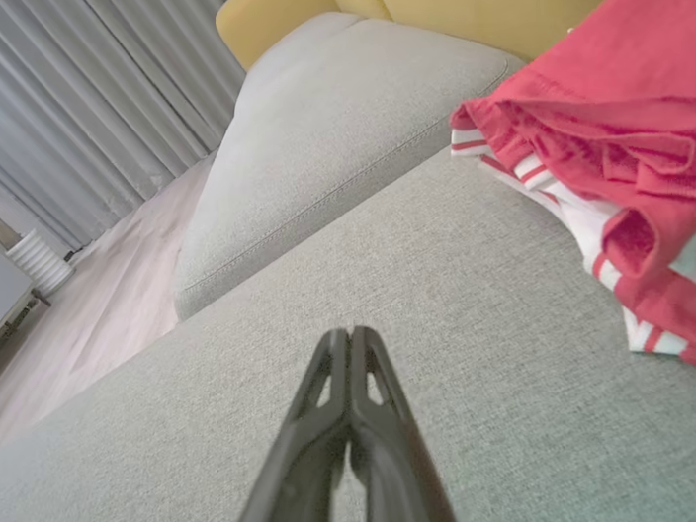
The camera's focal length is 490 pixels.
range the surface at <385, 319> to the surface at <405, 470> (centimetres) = 17.7
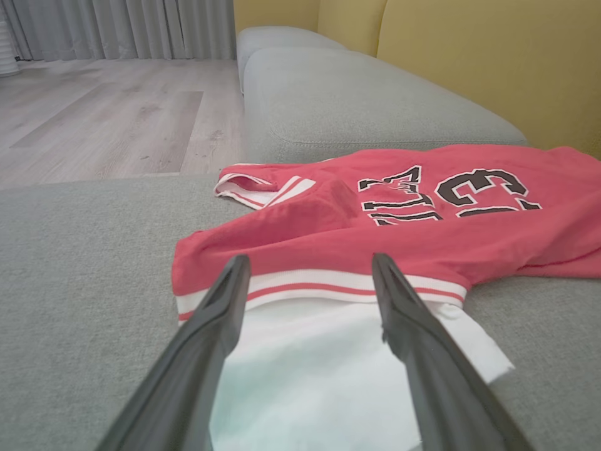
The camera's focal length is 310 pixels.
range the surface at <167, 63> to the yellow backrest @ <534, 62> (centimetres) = 302.9
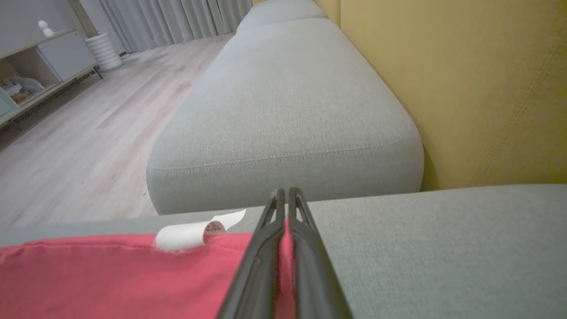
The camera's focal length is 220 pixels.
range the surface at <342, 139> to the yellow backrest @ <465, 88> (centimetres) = 19.8
